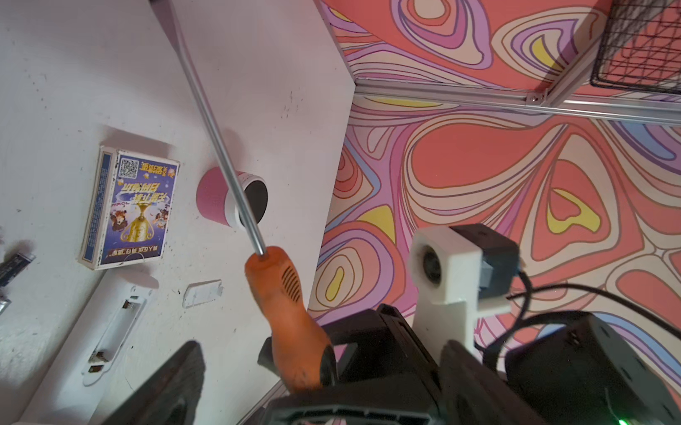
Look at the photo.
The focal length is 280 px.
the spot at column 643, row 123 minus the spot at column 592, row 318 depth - 439 mm
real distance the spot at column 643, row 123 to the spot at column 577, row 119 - 111 mm
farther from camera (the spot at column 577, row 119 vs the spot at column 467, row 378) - the spot at column 577, row 119
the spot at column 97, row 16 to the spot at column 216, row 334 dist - 363 mm
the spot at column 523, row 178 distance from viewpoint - 678 mm
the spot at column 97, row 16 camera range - 182 mm
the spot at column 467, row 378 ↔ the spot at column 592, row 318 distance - 161 mm
